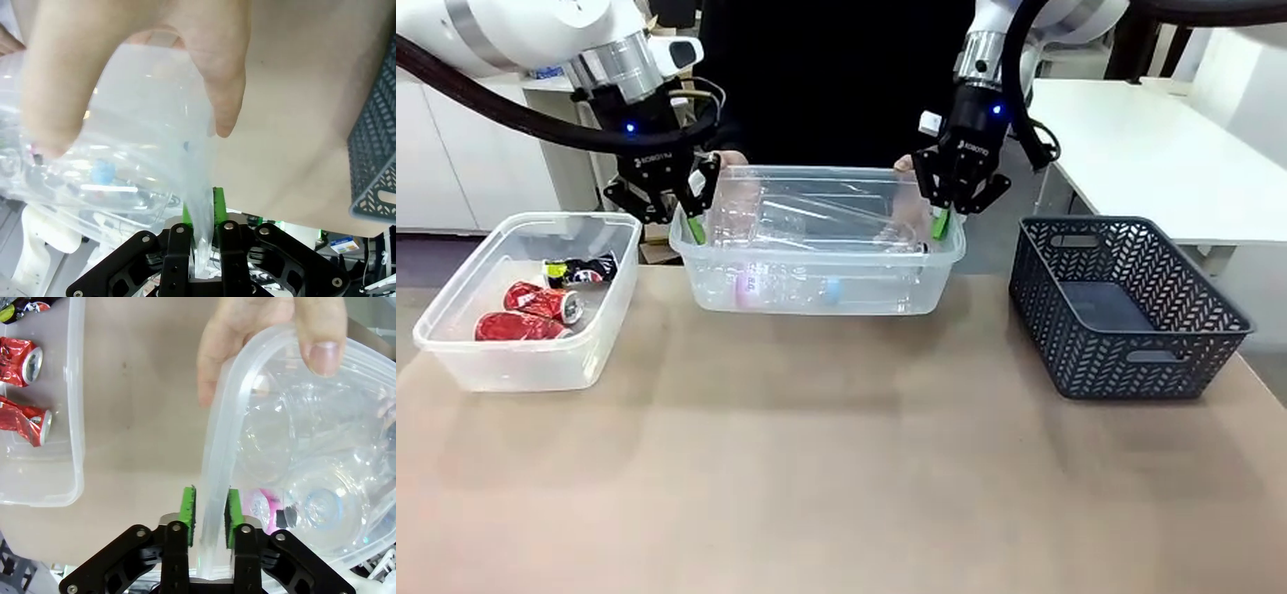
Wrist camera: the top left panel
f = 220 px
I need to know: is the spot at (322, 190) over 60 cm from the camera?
no
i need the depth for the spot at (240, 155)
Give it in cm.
40.2 cm
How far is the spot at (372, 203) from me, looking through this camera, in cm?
23.4 cm
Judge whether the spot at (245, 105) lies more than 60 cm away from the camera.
no
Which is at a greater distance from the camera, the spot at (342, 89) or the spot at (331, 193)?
the spot at (331, 193)
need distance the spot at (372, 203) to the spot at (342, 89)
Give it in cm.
15.9 cm
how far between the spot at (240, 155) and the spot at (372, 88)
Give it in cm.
25.1 cm
